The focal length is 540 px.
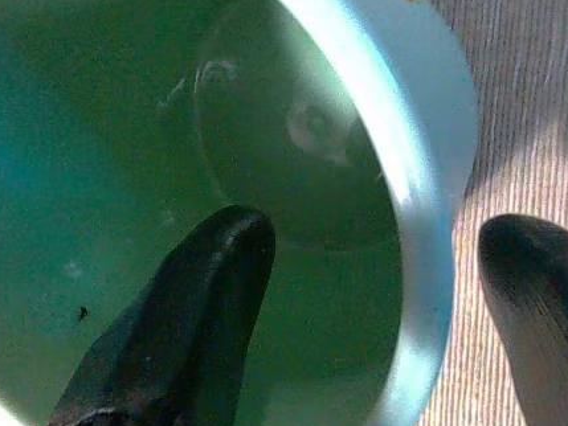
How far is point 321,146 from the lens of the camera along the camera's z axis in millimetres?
142

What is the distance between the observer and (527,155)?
0.386 feet

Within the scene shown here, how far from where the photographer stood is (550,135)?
115mm

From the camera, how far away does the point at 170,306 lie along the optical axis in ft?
0.232

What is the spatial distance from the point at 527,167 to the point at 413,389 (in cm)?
7.3

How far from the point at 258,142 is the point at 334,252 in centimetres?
3.7

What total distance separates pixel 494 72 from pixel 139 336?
99mm

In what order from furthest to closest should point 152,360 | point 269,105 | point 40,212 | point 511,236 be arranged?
point 269,105 → point 40,212 → point 511,236 → point 152,360

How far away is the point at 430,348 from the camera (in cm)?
6.3

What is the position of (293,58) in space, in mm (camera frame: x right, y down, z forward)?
(3, -41, 140)

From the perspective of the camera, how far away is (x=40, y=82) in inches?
4.25

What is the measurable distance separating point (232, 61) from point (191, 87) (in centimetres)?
1.4

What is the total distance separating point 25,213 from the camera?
0.111 meters

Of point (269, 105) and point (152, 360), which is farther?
point (269, 105)

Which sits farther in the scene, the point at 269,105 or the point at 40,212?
the point at 269,105

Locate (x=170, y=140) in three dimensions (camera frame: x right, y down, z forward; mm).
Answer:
(-31, -20, 148)

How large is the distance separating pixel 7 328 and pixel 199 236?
43mm

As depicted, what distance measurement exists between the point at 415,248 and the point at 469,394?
0.262ft

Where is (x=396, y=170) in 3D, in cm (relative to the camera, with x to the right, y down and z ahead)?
(1.3, -0.5, 5.9)

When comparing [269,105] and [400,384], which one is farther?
[269,105]

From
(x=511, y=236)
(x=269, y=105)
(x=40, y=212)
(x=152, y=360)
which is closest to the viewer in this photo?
(x=152, y=360)

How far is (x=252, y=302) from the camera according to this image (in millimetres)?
91

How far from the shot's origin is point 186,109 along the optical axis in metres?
0.151
